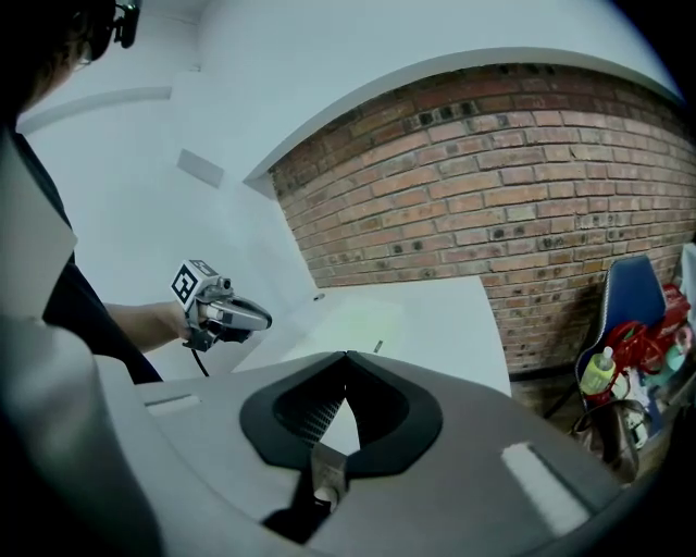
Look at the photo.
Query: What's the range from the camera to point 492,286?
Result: 508 mm
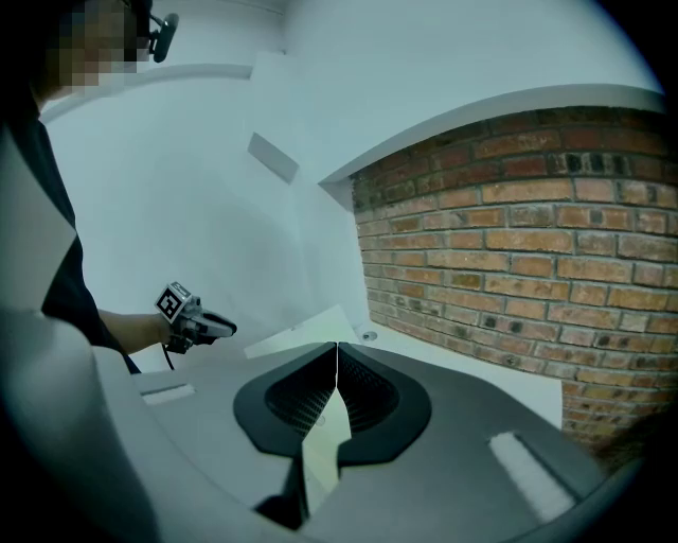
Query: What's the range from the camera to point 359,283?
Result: 734 mm
